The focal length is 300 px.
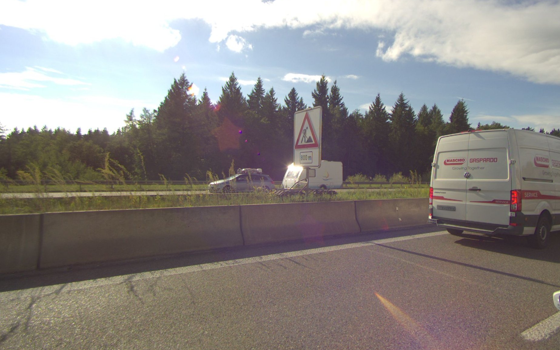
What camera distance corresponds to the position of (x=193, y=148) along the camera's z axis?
66.6m

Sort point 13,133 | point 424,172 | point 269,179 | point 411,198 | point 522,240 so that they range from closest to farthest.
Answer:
point 522,240 → point 424,172 → point 411,198 → point 269,179 → point 13,133

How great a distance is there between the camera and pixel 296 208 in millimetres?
7658

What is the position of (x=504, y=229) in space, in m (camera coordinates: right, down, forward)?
(4.38, 1.03, 5.84)

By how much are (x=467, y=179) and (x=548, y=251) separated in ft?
6.87

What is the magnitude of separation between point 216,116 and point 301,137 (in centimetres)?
5786

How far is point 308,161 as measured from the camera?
843cm

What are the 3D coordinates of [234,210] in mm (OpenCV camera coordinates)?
(-1010, 758, 6616)

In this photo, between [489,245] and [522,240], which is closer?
[522,240]

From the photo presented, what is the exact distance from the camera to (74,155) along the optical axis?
5254 cm

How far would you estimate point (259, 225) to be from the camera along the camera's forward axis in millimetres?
6849

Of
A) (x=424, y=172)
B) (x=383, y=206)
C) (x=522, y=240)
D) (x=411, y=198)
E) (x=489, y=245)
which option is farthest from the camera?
(x=411, y=198)

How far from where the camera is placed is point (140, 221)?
5.60 metres

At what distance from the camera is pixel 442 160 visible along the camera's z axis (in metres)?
6.81

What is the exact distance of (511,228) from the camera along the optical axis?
232 inches

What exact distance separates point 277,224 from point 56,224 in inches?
168

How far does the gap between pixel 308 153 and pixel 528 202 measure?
503cm

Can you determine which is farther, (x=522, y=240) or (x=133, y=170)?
(x=133, y=170)

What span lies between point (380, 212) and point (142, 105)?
2363 inches

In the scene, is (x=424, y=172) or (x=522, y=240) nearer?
(x=522, y=240)

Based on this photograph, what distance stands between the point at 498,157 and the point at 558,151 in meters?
3.04

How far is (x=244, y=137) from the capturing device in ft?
213

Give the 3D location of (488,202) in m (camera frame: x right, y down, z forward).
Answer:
(4.22, 0.53, 6.05)
